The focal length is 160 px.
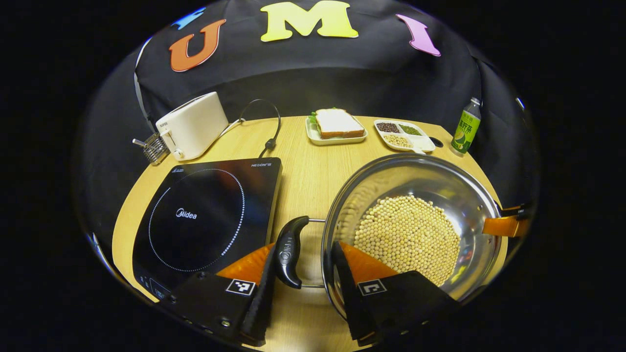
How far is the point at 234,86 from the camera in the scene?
466mm

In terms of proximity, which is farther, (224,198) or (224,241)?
(224,198)

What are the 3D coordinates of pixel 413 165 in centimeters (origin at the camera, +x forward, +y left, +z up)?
(19.6, -14.9, 2.4)

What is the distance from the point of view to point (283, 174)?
30.0 centimetres

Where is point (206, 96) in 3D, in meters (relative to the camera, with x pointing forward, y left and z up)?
(0.338, 0.338, 0.296)

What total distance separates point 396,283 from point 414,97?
724mm

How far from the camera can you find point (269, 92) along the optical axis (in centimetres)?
50.3

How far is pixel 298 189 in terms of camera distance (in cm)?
26.9

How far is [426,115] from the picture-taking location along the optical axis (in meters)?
0.523

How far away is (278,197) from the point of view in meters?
0.257

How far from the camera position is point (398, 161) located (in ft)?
0.629

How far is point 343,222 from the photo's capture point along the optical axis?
17.1cm

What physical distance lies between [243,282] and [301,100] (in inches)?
24.83

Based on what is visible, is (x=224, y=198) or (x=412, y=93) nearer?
(x=224, y=198)

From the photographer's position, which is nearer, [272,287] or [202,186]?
[272,287]

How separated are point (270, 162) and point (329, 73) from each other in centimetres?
47.7

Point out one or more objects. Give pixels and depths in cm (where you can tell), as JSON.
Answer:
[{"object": "sandwich", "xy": [337, 126], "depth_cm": 36.1}, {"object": "flat black induction cooktop", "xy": [205, 220], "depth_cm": 17.3}, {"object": "light wooden table", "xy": [303, 166], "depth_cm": 31.3}, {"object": "black cord", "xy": [270, 144]}]

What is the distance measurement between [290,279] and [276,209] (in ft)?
0.489
